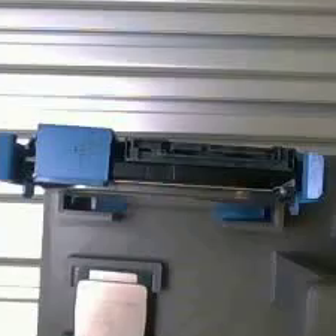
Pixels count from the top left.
Looking at the surface at (26, 185) and the surface at (65, 293), the camera sits closer to the surface at (26, 185).
Between the surface at (317, 289) and the grey parts holder located at (207, 272), the one that comes first in depth is the surface at (317, 289).
When the surface at (299, 255) and the surface at (230, 151) are compared by distance to the camera, the closer is the surface at (230, 151).
The distance between the lens and the surface at (196, 66) is thirty-seven centimetres.
